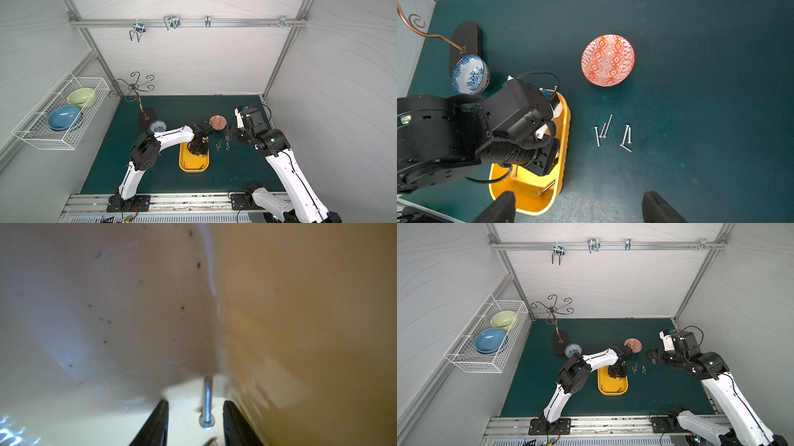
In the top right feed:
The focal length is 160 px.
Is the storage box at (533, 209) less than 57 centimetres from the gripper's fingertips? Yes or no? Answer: Yes
